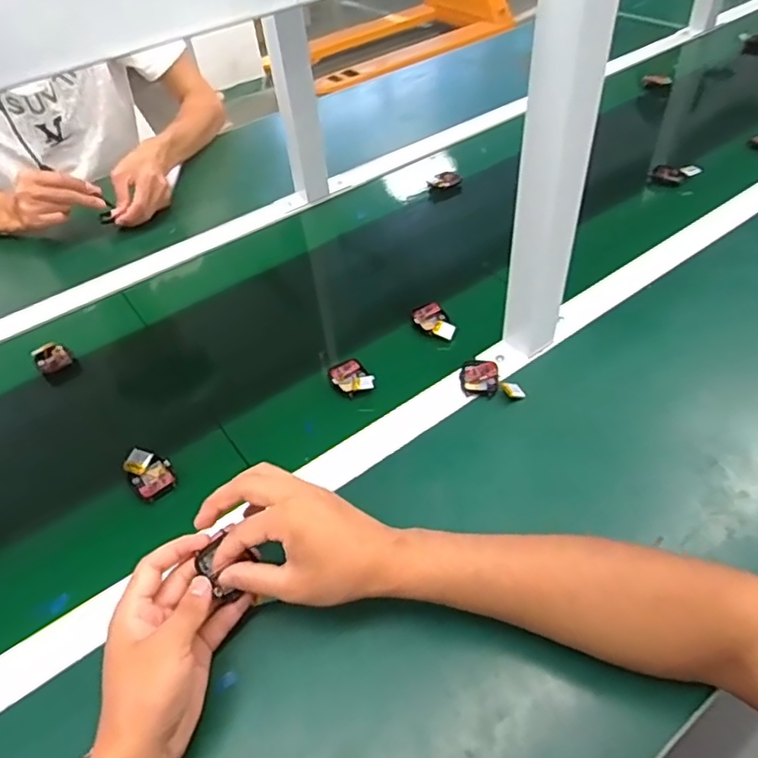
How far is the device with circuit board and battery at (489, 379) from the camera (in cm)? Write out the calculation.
Edge pixels: (460, 386), (525, 393)
True size ≈ 6.7 cm
Size in the image = sqrt((525 - 460)^2 + (393 - 386)^2) = 65 px
Focal length ≈ 580 px
Distance = focal length * true size / size in the image = 580 * 6.7 / 65 = 59.8 cm
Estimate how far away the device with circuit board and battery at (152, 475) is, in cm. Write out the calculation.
Edge pixels: (134, 447), (163, 495)
True size ≈ 5.3 cm
Size in the image = sqrt((163 - 134)^2 + (495 - 447)^2) = 56 px
Distance = focal length * true size / size in the image = 580 * 5.3 / 56 = 54.9 cm
